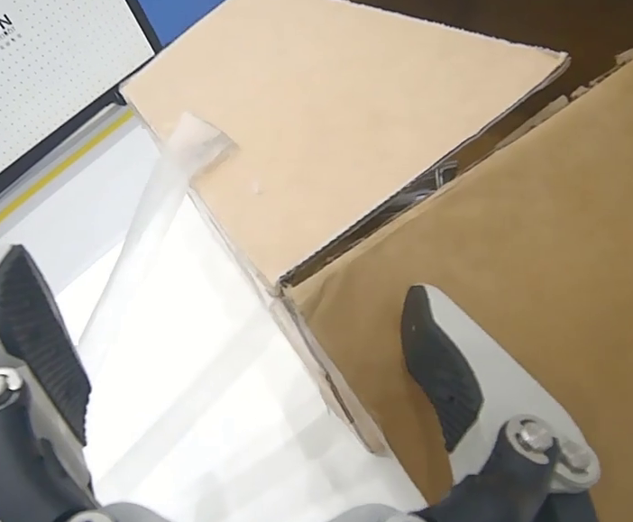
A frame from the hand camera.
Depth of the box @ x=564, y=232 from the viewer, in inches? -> around 5.8 inches
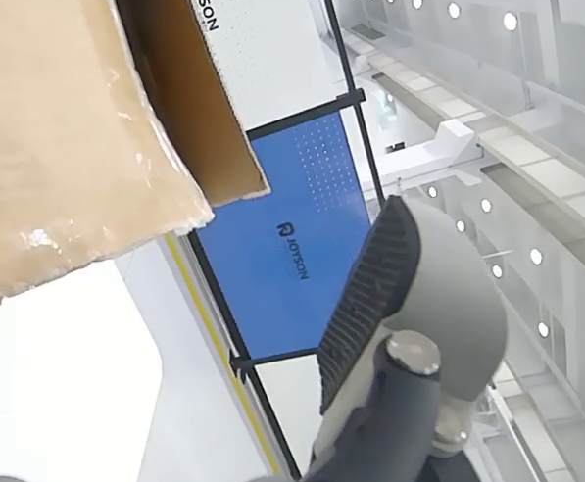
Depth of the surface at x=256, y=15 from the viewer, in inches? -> around 85.4 inches
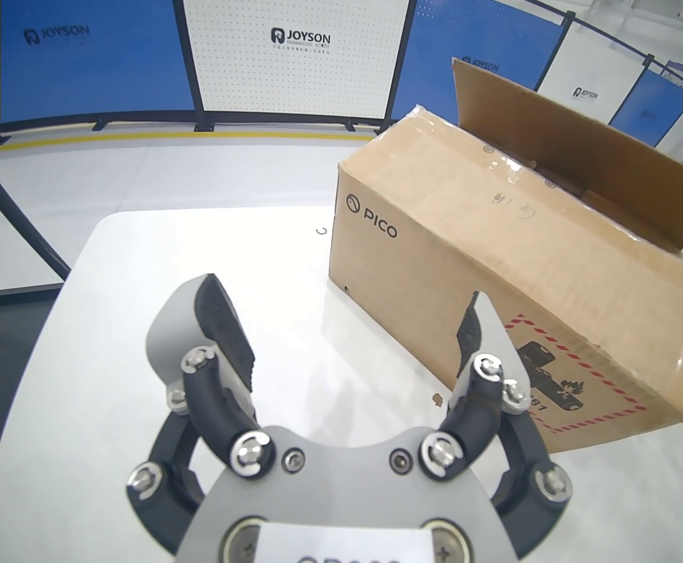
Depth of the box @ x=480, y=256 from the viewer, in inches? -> around 7.2 inches
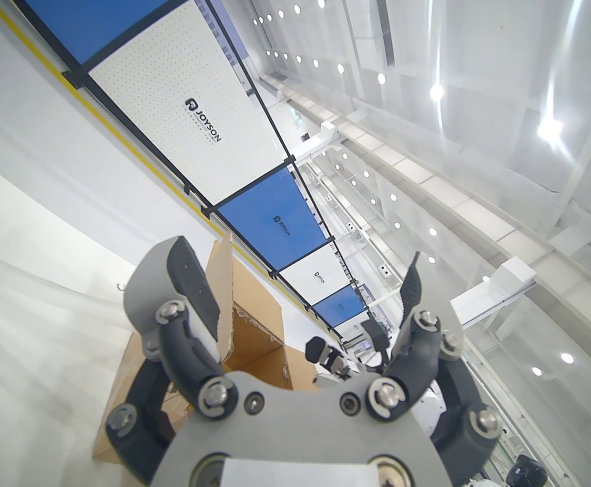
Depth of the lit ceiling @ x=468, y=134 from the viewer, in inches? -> around 188.8 inches
